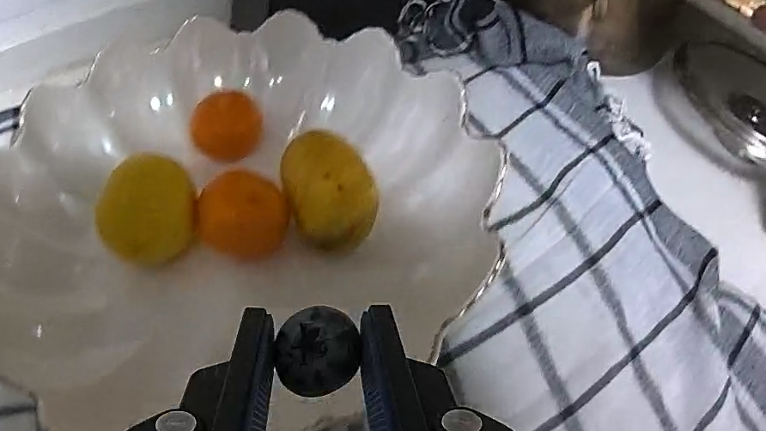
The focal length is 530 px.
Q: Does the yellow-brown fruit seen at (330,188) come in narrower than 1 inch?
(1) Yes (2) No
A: 2
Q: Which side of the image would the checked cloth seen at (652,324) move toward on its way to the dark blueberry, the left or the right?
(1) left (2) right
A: 1
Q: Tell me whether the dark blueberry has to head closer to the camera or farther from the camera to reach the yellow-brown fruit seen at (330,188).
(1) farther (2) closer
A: 1
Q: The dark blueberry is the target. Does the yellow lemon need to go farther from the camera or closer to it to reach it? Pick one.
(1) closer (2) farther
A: 1
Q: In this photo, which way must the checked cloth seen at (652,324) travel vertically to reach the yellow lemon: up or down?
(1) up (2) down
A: 1
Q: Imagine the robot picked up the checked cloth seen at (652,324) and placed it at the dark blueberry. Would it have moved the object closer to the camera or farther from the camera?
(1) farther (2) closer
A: 2
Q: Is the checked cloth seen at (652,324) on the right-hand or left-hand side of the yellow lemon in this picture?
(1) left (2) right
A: 2
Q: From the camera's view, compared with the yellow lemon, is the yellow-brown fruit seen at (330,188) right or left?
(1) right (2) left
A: 1
